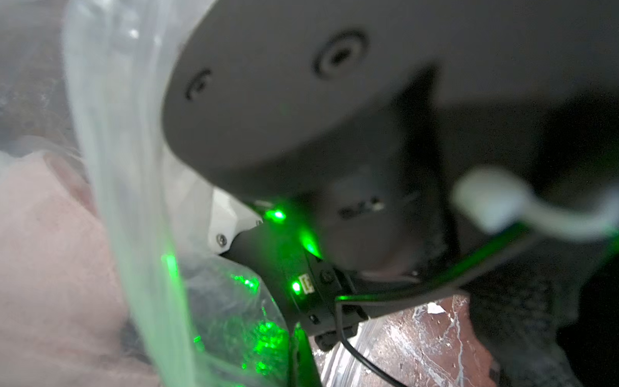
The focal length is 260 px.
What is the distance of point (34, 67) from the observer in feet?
0.694

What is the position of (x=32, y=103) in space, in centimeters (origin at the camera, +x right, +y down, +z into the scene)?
(-23.9, -7.3, 20.4)

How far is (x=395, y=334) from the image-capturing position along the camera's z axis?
223 millimetres

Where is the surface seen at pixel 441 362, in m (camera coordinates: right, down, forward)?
(0.110, 0.134, 0.226)

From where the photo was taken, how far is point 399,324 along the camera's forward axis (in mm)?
226

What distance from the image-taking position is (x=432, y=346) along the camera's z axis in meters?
0.227

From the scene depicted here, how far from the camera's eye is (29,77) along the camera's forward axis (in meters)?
0.209

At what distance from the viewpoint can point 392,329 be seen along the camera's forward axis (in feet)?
0.734

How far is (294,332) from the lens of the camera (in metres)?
0.090

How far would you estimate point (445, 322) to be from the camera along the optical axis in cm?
23.5

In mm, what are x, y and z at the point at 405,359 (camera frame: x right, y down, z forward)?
(79, 129, 220)

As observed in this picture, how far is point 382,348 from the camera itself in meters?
0.218
